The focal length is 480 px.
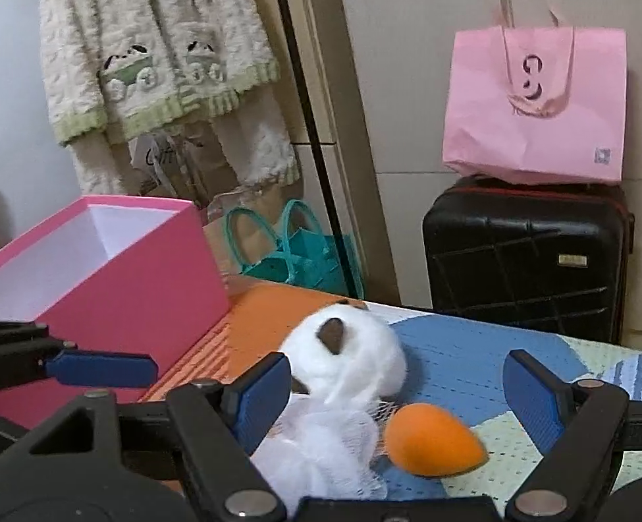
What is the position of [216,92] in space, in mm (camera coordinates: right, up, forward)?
(-253, 387, 1084)

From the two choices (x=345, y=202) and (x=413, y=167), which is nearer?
(x=413, y=167)

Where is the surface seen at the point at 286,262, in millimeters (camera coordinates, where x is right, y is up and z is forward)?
(-82, -4, 1153)

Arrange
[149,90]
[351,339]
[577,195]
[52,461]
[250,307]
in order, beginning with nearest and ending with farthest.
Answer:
[52,461]
[351,339]
[250,307]
[577,195]
[149,90]

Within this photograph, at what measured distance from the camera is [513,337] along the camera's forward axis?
1.075 ft

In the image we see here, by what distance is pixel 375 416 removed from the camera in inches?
11.70

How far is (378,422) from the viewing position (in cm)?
29.2

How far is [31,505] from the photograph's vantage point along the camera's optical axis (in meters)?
0.052

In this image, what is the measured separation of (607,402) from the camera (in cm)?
8.0

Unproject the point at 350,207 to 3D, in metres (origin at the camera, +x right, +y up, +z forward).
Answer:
(0.080, 0.147, 1.340)

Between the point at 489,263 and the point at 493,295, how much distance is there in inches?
2.45

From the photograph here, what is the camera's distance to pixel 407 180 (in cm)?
106.0

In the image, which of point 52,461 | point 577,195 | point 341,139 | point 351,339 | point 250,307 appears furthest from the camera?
point 341,139

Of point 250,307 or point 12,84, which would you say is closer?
point 250,307

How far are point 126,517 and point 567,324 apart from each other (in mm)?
829

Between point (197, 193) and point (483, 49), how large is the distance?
3.553 feet

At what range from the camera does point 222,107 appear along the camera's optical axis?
1113 mm

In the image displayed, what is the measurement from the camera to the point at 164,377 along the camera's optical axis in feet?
1.255

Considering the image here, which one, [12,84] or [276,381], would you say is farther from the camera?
[12,84]

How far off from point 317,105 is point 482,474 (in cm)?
111.5

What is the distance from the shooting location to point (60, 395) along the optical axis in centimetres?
30.3

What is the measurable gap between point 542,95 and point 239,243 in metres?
0.785

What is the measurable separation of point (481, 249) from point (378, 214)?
21.87 inches
